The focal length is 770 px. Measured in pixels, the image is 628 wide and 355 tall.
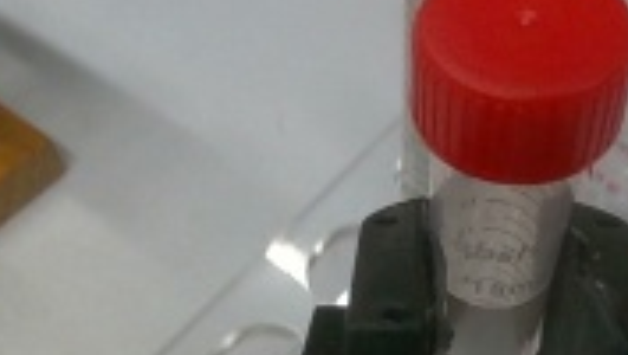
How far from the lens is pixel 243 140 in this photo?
245mm

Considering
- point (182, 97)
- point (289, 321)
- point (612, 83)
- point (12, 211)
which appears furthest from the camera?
point (182, 97)

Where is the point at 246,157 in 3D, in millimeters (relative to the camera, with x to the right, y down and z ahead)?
(-19, -6, 240)

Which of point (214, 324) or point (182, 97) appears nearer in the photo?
point (214, 324)

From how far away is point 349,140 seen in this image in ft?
0.789

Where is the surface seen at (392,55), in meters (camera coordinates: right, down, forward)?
(0.027, -0.041, 0.264)

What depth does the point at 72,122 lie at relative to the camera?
0.257m

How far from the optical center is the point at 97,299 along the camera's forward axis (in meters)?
0.213

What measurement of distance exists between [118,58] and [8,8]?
52 mm

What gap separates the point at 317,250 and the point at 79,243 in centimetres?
11.6

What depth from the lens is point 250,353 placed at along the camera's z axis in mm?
122

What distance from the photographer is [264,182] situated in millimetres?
233

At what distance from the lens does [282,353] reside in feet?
0.398

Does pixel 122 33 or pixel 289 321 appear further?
pixel 122 33

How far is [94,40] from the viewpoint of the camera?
281 millimetres

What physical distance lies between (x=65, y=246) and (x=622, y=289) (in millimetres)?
181

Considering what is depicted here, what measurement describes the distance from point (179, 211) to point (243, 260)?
0.027 m

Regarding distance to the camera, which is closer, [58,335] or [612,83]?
[612,83]

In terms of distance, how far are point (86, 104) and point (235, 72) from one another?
48 millimetres

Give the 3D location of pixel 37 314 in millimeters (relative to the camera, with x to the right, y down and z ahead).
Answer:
(-72, 36, 212)

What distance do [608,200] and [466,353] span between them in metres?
0.058

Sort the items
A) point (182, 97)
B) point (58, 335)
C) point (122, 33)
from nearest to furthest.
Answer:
1. point (58, 335)
2. point (182, 97)
3. point (122, 33)

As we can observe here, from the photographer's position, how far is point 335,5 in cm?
28.2
